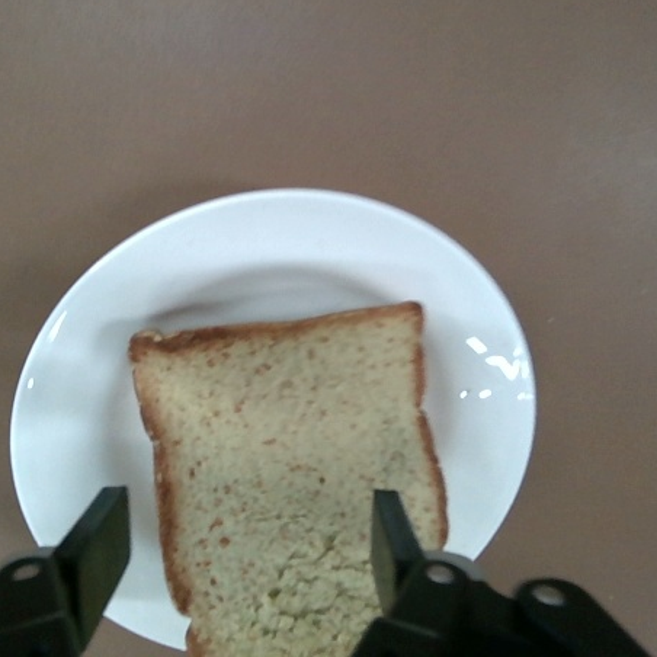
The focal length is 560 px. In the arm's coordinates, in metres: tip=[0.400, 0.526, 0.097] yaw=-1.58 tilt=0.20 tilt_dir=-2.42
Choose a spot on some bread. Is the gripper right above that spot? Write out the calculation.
Bread: at (276, 423)
Where the gripper would land: (247, 460)
Error right in the image ≈ 0.012 m
Error up in the image ≈ 0.010 m
Image right, in the arm's axes = (cos(yaw), sin(yaw)) = (cos(-1.58), sin(-1.58)) = (-0.009, -1.000)
Image up, in the arm's axes = (-sin(yaw), cos(yaw)) = (1.000, -0.009)
Move = error right × image right + error up × image up = 0.012 × (-0.009, -1.000) + 0.010 × (1.000, -0.009) = (0.010, -0.012) m
Goal = tip + move = (0.400, 0.526) + (0.010, -0.012) = (0.410, 0.514) m
Distance to move = √(0.010² + (-0.012)²) = 0.016 m
Lined up (within 0.02 m)? 0.016 < 0.02, so yes
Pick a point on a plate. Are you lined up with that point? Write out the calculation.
Plate: at (269, 253)
Where the gripper would land: (247, 460)
Error right in the image ≈ 0.014 m
Error up in the image ≈ 0.064 m
Image right, in the arm's axes = (cos(yaw), sin(yaw)) = (cos(-1.58), sin(-1.58)) = (-0.009, -1.000)
Image up, in the arm's axes = (-sin(yaw), cos(yaw)) = (1.000, -0.009)
Move = error right × image right + error up × image up = 0.014 × (-0.009, -1.000) + 0.064 × (1.000, -0.009) = (0.064, -0.015) m
Goal = tip + move = (0.400, 0.526) + (0.064, -0.015) = (0.464, 0.511) m
Distance to move = √(0.064² + (-0.015)²) = 0.066 m
Lined up (within 0.02 m)? 0.066 ≥ 0.02, so no
